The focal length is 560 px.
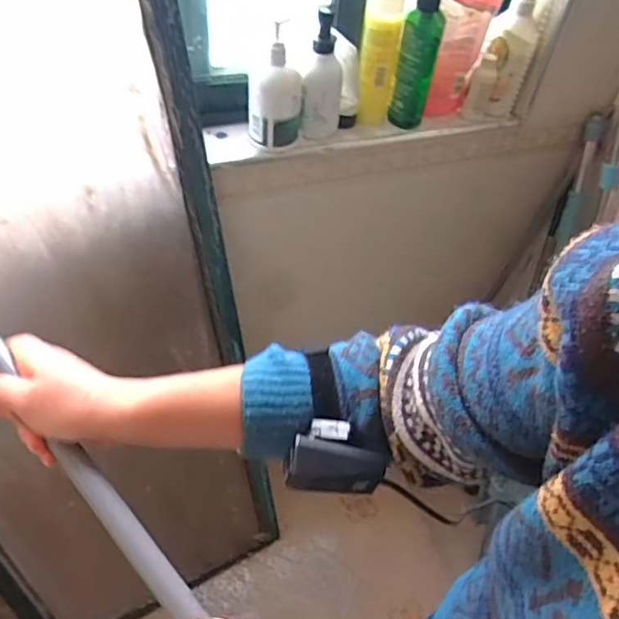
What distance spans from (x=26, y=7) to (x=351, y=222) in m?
0.612

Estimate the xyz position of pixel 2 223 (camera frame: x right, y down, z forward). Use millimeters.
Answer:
(-403, -113, 727)

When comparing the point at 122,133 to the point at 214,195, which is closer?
the point at 122,133

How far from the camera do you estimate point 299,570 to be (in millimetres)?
1380

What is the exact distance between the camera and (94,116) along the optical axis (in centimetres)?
72.7

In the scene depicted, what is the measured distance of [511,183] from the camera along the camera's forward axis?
1.123m

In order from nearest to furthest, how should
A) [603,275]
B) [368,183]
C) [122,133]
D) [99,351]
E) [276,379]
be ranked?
[603,275], [276,379], [122,133], [99,351], [368,183]

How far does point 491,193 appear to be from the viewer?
1.119m

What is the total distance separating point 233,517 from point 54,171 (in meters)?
0.962

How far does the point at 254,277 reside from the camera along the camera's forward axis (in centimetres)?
104.9

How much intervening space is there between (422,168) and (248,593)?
105.2cm

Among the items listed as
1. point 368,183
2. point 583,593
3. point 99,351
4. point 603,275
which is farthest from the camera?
point 368,183

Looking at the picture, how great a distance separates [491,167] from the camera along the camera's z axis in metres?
1.079

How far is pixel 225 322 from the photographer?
981 millimetres

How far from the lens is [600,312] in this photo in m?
0.240

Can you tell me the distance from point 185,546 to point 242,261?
742 mm

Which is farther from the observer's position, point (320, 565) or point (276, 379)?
point (320, 565)

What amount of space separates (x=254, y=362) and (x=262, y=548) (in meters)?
1.112

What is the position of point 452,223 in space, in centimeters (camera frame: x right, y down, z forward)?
(28.7, -17.3, 113.2)

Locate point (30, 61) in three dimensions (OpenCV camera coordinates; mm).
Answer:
(-333, -297, 662)

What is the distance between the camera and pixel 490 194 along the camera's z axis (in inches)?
44.06

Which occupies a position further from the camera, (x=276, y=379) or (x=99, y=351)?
(x=99, y=351)

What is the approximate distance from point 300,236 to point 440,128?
309 millimetres
